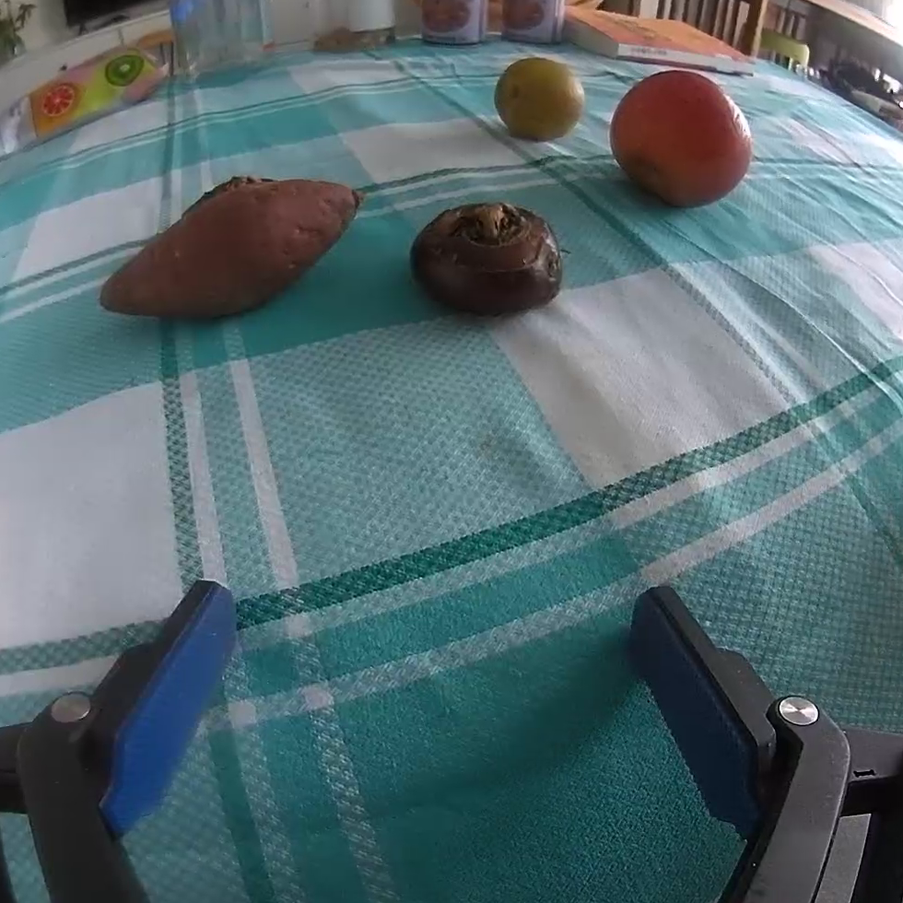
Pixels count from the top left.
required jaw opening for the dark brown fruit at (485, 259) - 1.9 inches.
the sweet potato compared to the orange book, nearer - The sweet potato.
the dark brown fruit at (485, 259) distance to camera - 6.4 inches.
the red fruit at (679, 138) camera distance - 7.9 inches.
